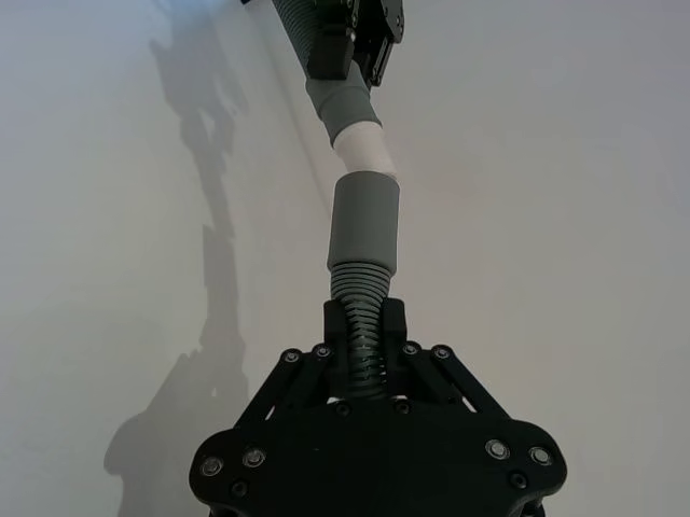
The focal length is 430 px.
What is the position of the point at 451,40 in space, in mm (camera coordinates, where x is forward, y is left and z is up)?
(588, -145, 305)

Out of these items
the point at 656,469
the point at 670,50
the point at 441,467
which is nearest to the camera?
the point at 441,467

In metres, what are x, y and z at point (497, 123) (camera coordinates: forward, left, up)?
(0.538, -0.192, 0.172)

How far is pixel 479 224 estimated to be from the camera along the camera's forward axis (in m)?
0.518

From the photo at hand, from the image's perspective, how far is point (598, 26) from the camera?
0.541 meters

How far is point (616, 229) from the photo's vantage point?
0.466 m

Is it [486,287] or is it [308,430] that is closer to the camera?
[308,430]

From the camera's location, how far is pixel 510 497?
0.100m

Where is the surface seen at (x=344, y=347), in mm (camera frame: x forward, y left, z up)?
(152, 1, -32)

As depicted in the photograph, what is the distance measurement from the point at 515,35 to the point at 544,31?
0.119 feet

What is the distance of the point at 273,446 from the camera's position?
107mm

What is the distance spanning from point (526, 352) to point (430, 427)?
15.58 inches

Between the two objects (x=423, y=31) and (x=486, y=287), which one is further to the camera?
(x=423, y=31)

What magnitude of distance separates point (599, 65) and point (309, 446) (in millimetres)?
600

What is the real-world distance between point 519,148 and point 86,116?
0.464 m

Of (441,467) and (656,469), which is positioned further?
(656,469)

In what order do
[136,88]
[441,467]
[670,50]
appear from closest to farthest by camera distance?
[441,467] < [136,88] < [670,50]

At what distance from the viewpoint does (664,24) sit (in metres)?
0.531

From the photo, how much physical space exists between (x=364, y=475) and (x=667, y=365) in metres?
0.457

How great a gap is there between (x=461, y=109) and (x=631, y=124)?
0.648ft

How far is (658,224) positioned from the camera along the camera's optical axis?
454mm

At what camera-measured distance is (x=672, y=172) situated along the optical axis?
1.520ft

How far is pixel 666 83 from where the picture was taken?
19.64 inches
